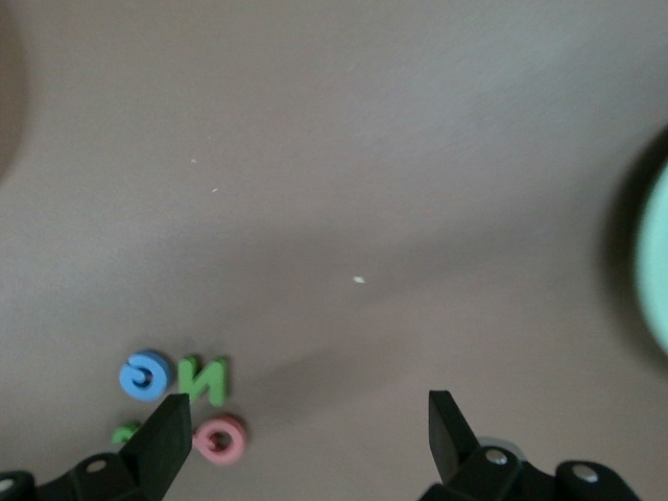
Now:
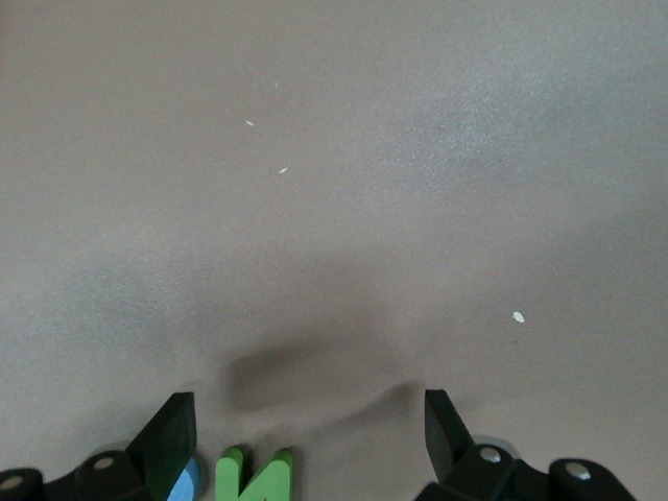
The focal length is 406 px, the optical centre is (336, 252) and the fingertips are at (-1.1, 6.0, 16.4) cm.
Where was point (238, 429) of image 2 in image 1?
[192, 344]
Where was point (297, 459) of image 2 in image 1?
[228, 363]
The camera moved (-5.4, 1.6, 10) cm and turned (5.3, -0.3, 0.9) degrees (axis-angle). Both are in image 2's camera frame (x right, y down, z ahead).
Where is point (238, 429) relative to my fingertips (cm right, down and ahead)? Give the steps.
Same point in image 1: (192, 344)
Lens distortion: small
Without the rotation = (192, 344) rotated by (-5.3, 0.3, -0.9) degrees = (192, 387)
Disparity in x = 192 − 238 = -46 px
Pixels from centre = 192 − 336 = -144 px
Depth = (focal length × move right − pixels from centre × move ahead) ÷ disparity = (406 × (-5.4) − (-144) × 10) ÷ (-46) = (-2192.4 − (-1440)) ÷ (-46) = -752.4 ÷ (-46) = 16.4 cm
Right of the camera = (x − centre x) × depth ÷ focal length = (238 − 336) × 16.4 ÷ 406 = -4.0 cm
Down from the camera = (y − centre y) × depth ÷ focal length = (429 − 252) × 16.4 ÷ 406 = 7.1 cm
From the fingertips = (right, down, depth) − fingertips = (-4.0, 7.1, 16.4) − (-1.1, 6.0, 16.4) = (-2.9, 1.1, 0.0) cm
Between the fingers? maybe
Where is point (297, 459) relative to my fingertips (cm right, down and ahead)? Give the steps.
Same point in image 1: (228, 363)
Lens distortion: small
Without the rotation = (228, 363) rotated by (-5.3, 0.3, -0.9) degrees = (229, 406)
Disparity in x = 229 − 297 = -68 px
Pixels from centre = 229 − 336 = -107 px
Depth = (focal length × move right − pixels from centre × move ahead) ÷ disparity = (406 × (-5.4) − (-107) × 10) ÷ (-68) = (-2192.4 − (-1070)) ÷ (-68) = -1122.4 ÷ (-68) = 16.5 cm
Right of the camera = (x − centre x) × depth ÷ focal length = (297 − 336) × 16.5 ÷ 406 = -1.6 cm
Down from the camera = (y − centre y) × depth ÷ focal length = (459 − 252) × 16.5 ÷ 406 = 8.4 cm
From the fingertips = (right, down, depth) − fingertips = (-1.6, 8.4, 16.5) − (-1.1, 6.0, 16.4) = (-0.5, 2.4, 0.1) cm
Between the fingers? no
